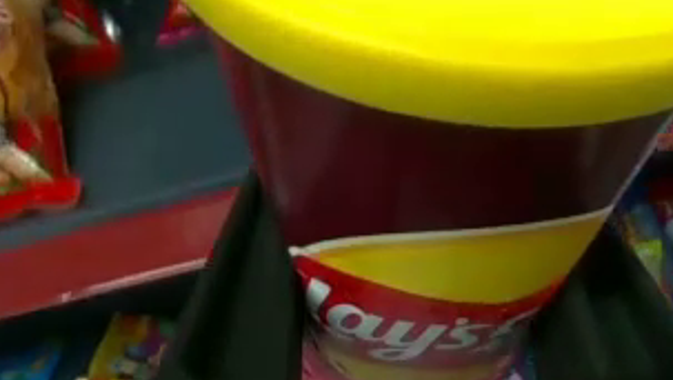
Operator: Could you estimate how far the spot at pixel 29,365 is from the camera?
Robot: The distance from the camera to the spot at pixel 29,365 is 89.5 centimetres.
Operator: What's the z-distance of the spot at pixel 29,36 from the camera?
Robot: The distance between the lens and the spot at pixel 29,36 is 46.4 centimetres.
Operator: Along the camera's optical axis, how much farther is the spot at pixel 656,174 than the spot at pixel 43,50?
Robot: The depth offset of the spot at pixel 656,174 relative to the spot at pixel 43,50 is 33.1 centimetres.
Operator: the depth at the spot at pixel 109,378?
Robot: In this image, the depth of the spot at pixel 109,378 is roughly 83.6 centimetres.
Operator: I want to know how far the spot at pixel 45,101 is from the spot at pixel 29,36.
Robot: Measured point to point, the spot at pixel 45,101 and the spot at pixel 29,36 are 4.4 centimetres apart.
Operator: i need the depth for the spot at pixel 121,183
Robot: The depth of the spot at pixel 121,183 is 42.1 centimetres.
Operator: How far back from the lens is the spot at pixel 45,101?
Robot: The range from the camera to the spot at pixel 45,101 is 45.9 centimetres.
